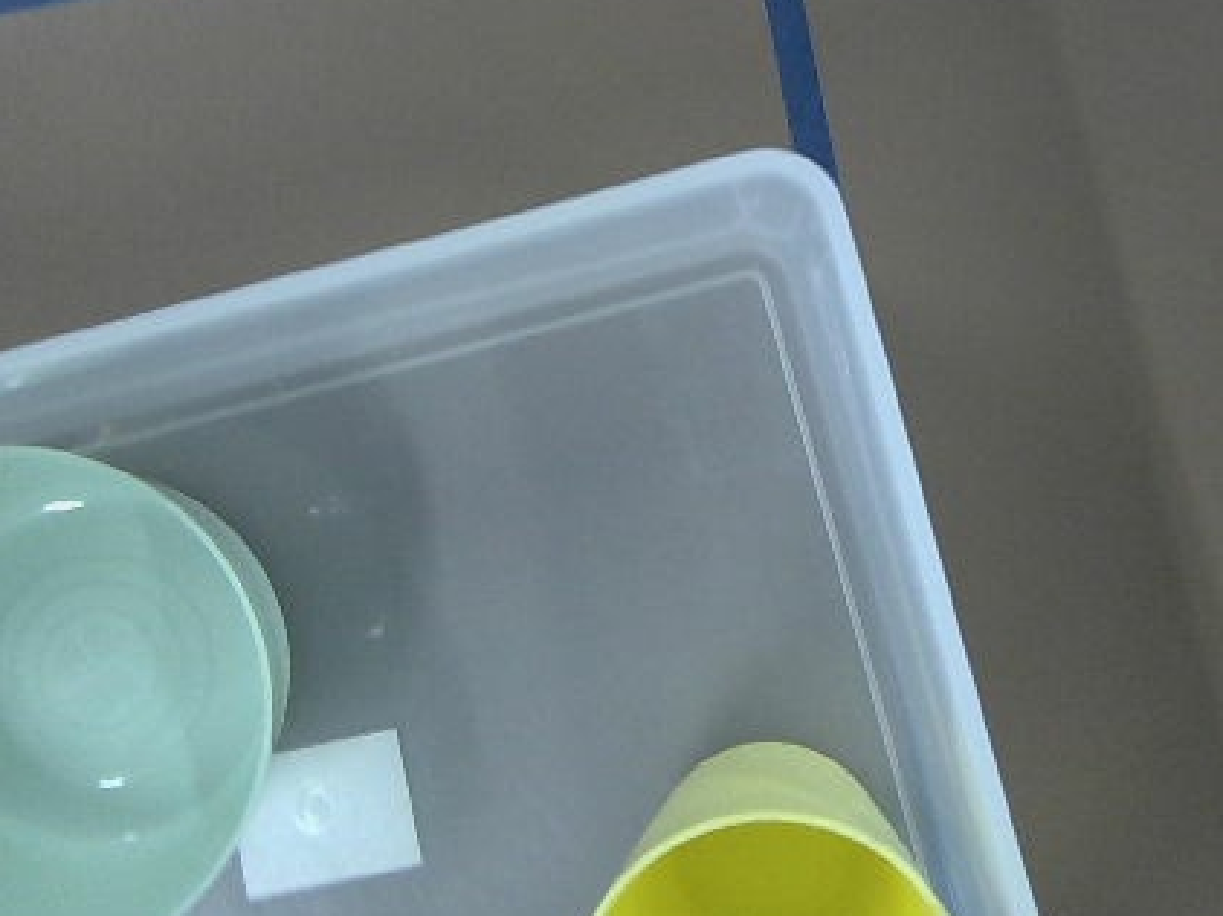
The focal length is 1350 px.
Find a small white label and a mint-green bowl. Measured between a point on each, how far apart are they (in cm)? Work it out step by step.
Small white label: at (334, 821), depth: about 33.7 cm
Mint-green bowl: at (50, 665), depth: about 34.0 cm
Gap across the image: about 8.2 cm
Depth gap = 34.0 - 33.7 = 0.3 cm
Distance = sqrt(gap across the image^2 + depth gap^2) = sqrt(8.2^2 + 0.3^2) = 8.2 cm
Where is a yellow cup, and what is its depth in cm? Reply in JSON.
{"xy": [772, 853], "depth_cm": 32.9}
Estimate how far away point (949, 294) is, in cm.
34.6
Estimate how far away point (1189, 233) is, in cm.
34.6
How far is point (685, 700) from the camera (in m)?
0.339
